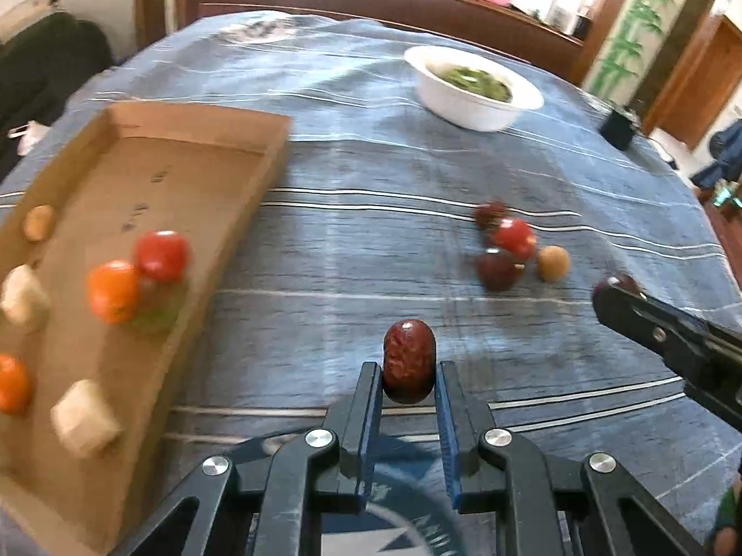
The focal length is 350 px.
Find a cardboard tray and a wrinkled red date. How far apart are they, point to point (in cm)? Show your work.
Cardboard tray: pixel (143, 162), depth ≈ 21.2 cm
Wrinkled red date: pixel (408, 368), depth ≈ 11.7 cm
Difference across the image ≈ 25.4 cm
Depth difference = 21.2 - 11.7 = 9.5 cm
Distance = √(difference across the image² + depth difference²) = √(25.4² + 9.5²) = 27.1 cm
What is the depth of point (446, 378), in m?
0.108
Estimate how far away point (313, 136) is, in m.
0.267
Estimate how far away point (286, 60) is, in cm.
35.3
